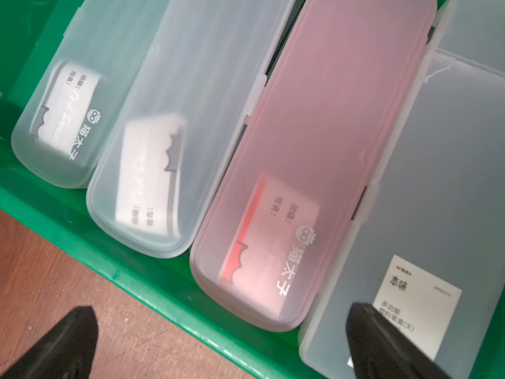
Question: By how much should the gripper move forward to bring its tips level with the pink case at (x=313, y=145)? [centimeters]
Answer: 9.6 centimeters in the pointing direction.

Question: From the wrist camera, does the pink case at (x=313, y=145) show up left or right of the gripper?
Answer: Right, no doubt.

